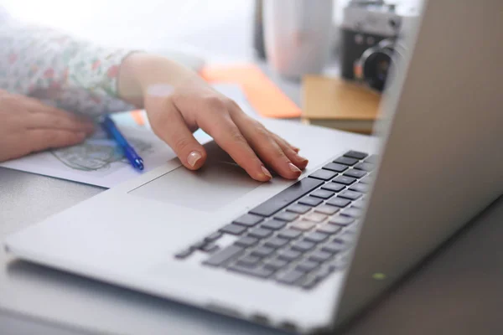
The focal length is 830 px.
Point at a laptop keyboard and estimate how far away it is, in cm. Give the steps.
Location: (297, 228)
Edge pixels: (176, 258), (374, 166)
Apparent size = √((374 − 176)² + (258 − 166)²) = 218 px
Actual size ≈ 16.8 cm
Depth = focal length × actual size ÷ apparent size = 830 × 16.8 ÷ 218 = 64.0 cm
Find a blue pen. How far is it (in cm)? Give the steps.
Location: (122, 143)
Edge pixels: (104, 118), (142, 169)
Apparent size = √((142 − 104)² + (169 − 118)²) = 64 px
Actual size ≈ 6.4 cm
Depth = focal length × actual size ÷ apparent size = 830 × 6.4 ÷ 64 = 83.0 cm
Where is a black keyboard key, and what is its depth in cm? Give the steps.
Location: (286, 197)
Edge pixels: (252, 213), (320, 180)
Apparent size = √((320 − 252)² + (213 − 180)²) = 76 px
Actual size ≈ 6.4 cm
Depth = focal length × actual size ÷ apparent size = 830 × 6.4 ÷ 76 = 69.9 cm
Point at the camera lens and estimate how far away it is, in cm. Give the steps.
Location: (377, 69)
Edge pixels: (372, 87), (383, 49)
Apparent size = √((383 − 372)² + (87 − 49)²) = 40 px
Actual size ≈ 4.9 cm
Depth = focal length × actual size ÷ apparent size = 830 × 4.9 ÷ 40 = 101.7 cm
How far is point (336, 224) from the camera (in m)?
0.650
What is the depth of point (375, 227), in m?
0.569
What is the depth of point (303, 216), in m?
0.666
